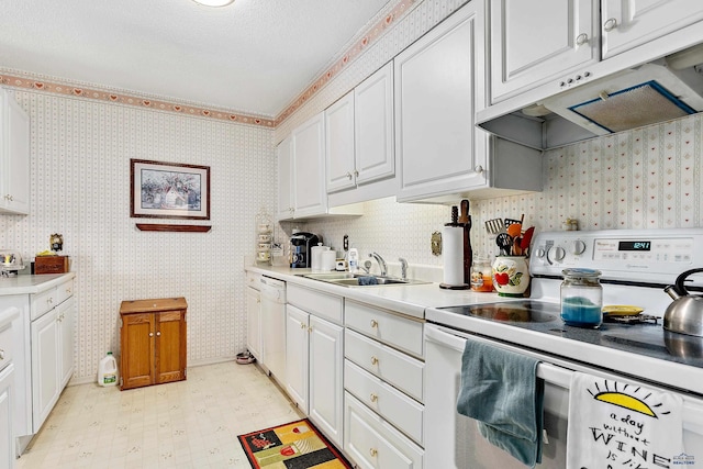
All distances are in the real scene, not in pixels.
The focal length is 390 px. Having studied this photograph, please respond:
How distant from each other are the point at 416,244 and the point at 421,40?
112 centimetres

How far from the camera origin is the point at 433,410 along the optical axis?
1.30 metres

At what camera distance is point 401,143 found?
1943mm

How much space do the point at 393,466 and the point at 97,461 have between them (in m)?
1.58

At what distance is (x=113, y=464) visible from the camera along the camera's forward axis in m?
1.98

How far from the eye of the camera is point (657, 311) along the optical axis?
46.0 inches

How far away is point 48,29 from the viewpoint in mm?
2305

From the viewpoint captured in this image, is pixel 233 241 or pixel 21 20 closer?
pixel 21 20

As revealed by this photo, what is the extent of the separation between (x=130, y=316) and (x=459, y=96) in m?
2.77

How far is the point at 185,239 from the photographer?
11.4ft

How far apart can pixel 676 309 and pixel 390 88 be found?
1.56 metres

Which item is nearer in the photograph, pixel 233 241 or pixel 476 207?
pixel 476 207

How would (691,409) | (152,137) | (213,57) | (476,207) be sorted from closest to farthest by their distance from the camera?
(691,409), (476,207), (213,57), (152,137)

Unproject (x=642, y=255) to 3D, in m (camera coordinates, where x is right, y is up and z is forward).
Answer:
(0.93, -0.07, 1.24)

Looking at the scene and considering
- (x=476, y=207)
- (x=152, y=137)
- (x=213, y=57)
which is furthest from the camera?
(x=152, y=137)

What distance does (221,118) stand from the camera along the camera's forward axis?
3.64m

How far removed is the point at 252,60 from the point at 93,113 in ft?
4.85

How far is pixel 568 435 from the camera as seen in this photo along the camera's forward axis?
0.83 meters

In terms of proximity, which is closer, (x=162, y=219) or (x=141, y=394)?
(x=141, y=394)

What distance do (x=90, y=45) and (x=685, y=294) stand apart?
10.7 feet

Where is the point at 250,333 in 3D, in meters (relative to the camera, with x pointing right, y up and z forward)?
(-0.92, -0.91, 3.55)

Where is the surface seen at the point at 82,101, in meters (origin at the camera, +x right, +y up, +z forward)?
(-2.16, 1.07, 3.11)

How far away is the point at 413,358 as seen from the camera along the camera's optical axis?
1.42m
